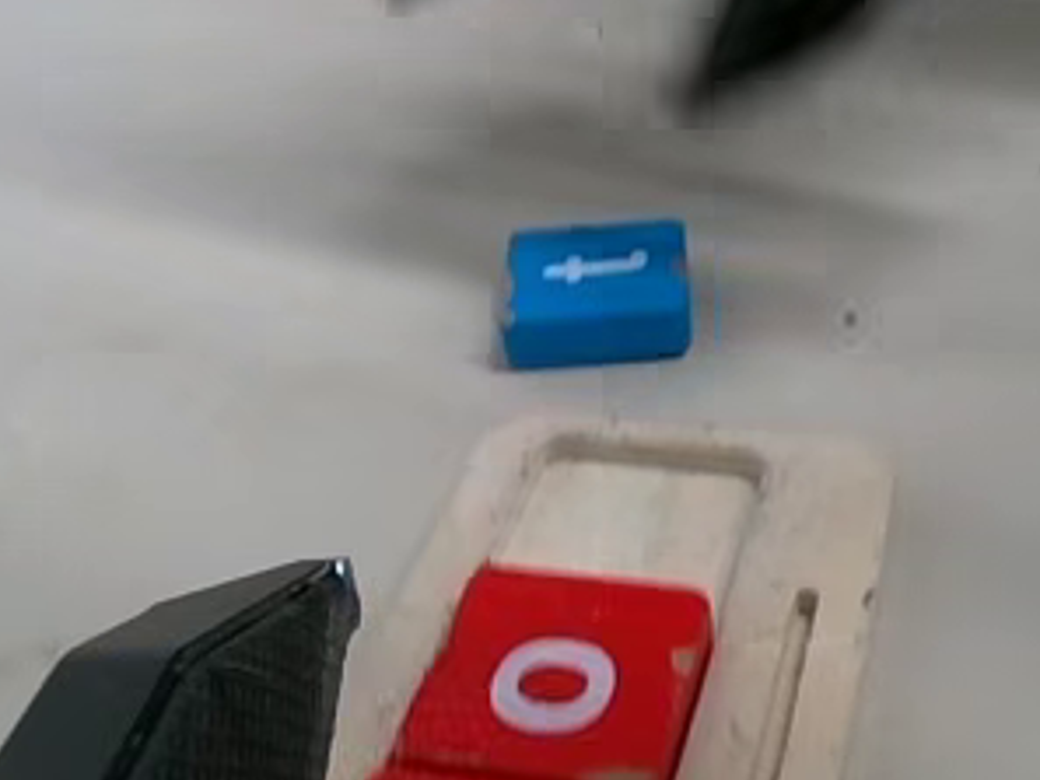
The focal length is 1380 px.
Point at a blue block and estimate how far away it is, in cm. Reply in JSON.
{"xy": [600, 292], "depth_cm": 22.4}
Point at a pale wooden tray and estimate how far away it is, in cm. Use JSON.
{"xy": [758, 519], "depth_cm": 19.5}
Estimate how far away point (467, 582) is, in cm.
18.6
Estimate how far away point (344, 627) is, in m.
0.111
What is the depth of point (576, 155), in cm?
28.2
